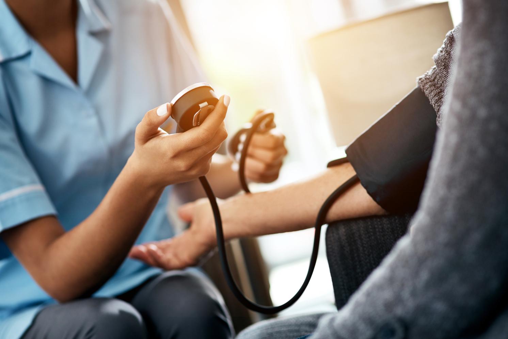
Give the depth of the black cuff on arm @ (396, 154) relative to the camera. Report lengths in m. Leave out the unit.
0.772
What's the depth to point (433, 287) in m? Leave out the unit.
0.509
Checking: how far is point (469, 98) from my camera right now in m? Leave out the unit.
0.501
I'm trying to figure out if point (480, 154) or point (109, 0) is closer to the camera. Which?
point (480, 154)
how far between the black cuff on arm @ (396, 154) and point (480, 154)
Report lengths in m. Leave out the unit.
0.277
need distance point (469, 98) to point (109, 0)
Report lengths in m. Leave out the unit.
0.809
